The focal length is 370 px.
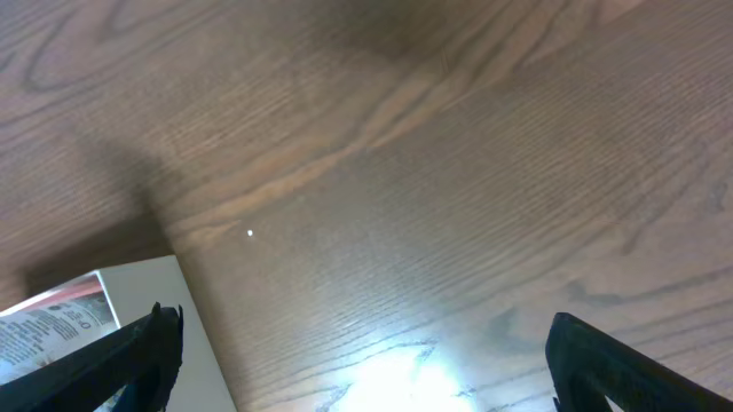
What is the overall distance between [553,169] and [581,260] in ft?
0.26

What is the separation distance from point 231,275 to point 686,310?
1.288 ft

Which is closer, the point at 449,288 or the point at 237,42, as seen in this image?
the point at 449,288

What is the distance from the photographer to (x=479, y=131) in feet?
1.06

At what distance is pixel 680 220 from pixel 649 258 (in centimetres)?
3.8

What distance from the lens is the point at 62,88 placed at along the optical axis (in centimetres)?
38.8

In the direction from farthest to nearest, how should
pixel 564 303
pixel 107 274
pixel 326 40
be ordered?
pixel 326 40, pixel 564 303, pixel 107 274

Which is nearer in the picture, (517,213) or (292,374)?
(517,213)

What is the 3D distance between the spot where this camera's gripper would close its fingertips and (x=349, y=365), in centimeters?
27.0

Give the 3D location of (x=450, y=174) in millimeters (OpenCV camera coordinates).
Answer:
(77, -26, 327)

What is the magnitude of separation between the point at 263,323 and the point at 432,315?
0.16 m

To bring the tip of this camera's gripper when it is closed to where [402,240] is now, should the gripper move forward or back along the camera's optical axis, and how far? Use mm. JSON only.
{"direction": "forward", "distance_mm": 238}

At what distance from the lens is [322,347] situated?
13.54 inches

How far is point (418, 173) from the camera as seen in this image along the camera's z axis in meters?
0.33

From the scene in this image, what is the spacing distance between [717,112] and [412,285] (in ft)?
0.93

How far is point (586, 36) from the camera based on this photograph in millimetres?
310

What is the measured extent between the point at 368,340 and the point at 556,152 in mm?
232

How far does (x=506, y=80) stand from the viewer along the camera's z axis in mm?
320

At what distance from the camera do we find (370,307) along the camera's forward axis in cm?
33.7

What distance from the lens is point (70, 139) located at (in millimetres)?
387

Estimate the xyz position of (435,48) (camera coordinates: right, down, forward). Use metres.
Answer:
(0.065, -0.139, 0.329)

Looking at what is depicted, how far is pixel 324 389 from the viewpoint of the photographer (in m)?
0.34

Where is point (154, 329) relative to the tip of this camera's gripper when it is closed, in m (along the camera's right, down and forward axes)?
(-0.048, -0.006, -0.010)

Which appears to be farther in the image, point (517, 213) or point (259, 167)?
point (259, 167)

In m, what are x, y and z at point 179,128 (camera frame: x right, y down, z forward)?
(-0.183, -0.075, 0.367)

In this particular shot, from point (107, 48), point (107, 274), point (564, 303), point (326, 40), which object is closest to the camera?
point (107, 274)

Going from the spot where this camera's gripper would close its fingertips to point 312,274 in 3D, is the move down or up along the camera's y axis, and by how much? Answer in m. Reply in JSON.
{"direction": "down", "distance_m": 0.030}
